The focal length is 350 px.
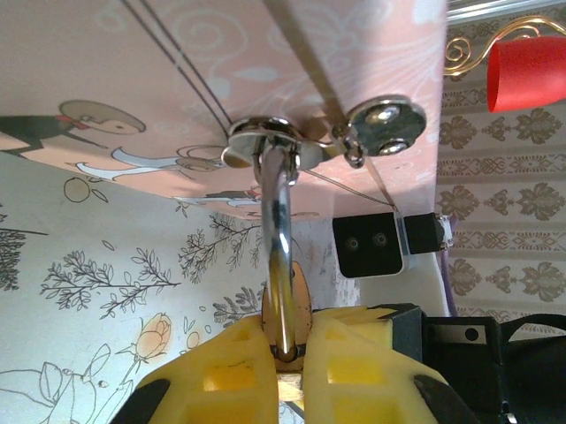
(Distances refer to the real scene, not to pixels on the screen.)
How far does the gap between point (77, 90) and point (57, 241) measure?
6.3 centimetres

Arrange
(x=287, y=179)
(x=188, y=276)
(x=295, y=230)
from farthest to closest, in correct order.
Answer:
(x=295, y=230) > (x=188, y=276) > (x=287, y=179)

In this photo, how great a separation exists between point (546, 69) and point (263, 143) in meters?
0.453

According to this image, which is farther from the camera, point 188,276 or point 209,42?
point 188,276

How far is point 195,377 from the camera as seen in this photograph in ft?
0.213

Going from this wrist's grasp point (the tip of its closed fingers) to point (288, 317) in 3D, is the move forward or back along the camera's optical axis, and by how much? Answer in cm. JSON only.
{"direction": "back", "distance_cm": 1.7}

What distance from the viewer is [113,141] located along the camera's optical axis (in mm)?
77

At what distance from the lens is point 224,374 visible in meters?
0.073

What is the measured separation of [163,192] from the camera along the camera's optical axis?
0.129 m

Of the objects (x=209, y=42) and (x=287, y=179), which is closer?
(x=209, y=42)

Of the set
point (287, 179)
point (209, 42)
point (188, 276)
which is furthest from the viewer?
point (188, 276)

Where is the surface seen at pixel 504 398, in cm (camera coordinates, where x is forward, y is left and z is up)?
(15.1, -9.6, -8.2)

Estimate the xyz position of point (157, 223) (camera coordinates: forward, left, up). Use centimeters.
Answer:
(13.9, 5.2, -0.5)

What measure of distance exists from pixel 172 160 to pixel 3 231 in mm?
47

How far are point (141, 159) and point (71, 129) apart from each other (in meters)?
0.021

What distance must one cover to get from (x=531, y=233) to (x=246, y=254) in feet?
1.988

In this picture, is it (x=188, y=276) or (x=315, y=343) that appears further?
(x=188, y=276)

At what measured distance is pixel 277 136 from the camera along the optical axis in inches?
2.61

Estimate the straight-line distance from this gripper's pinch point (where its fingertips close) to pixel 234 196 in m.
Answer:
0.063

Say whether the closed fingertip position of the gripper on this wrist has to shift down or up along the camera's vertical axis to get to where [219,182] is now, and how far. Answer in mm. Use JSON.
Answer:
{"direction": "up", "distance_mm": 44}

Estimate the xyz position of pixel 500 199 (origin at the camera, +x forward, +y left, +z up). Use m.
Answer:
(0.630, -0.396, 0.025)

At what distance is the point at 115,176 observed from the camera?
4.25 inches

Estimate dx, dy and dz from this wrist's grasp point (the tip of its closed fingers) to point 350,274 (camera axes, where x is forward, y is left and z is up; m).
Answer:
(0.100, -0.035, 0.000)

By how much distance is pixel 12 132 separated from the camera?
0.239 feet

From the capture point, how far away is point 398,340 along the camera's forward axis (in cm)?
13.4

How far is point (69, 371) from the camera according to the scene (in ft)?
0.340

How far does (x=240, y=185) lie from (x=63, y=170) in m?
0.053
